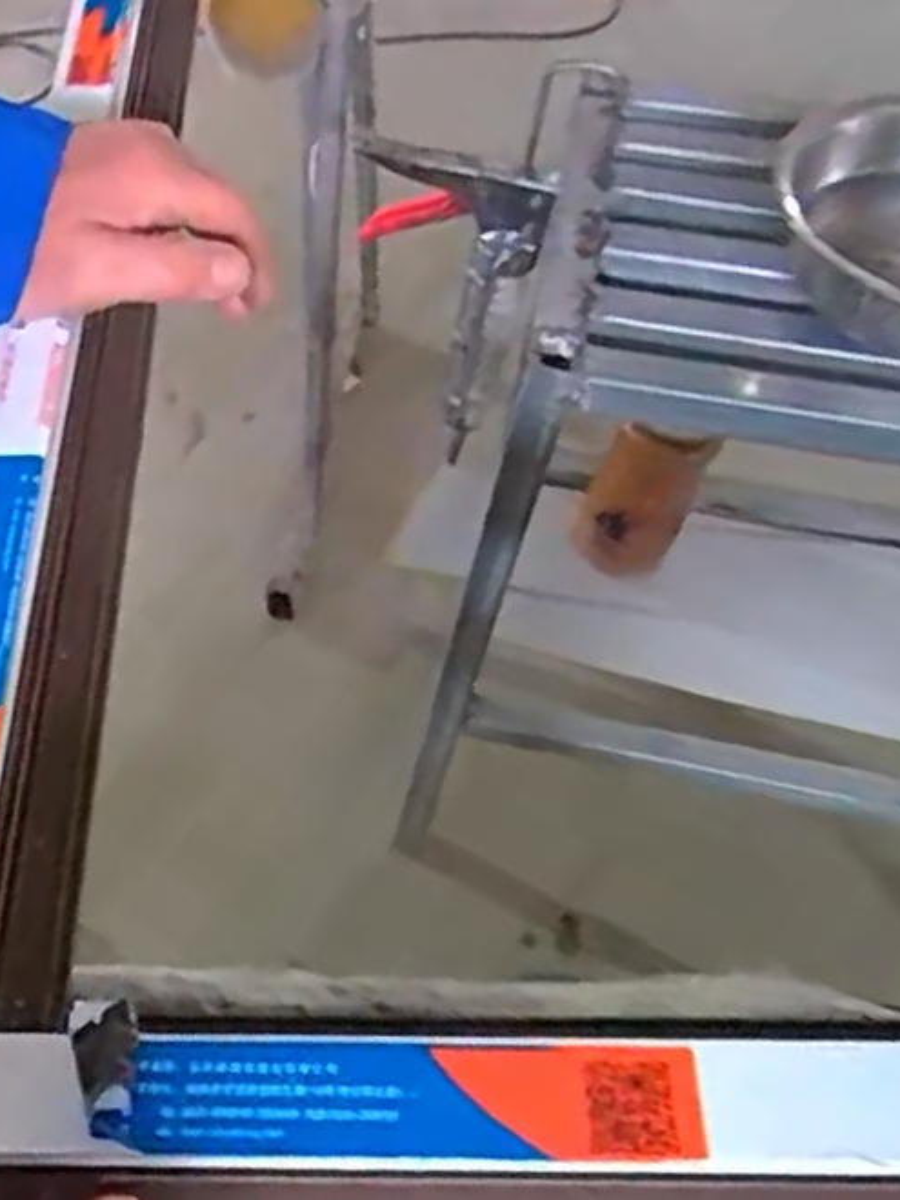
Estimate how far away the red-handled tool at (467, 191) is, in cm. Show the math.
Edges: (357, 151), (549, 215)
Real span across the line of sight ≈ 17.0 cm
Span in the image = √((549 - 357)² + (215 - 151)²) = 202 px
Focal length ≈ 1160 px
Depth = focal length · real span / span in the image = 1160 · 17.0 / 202 = 97.6 cm
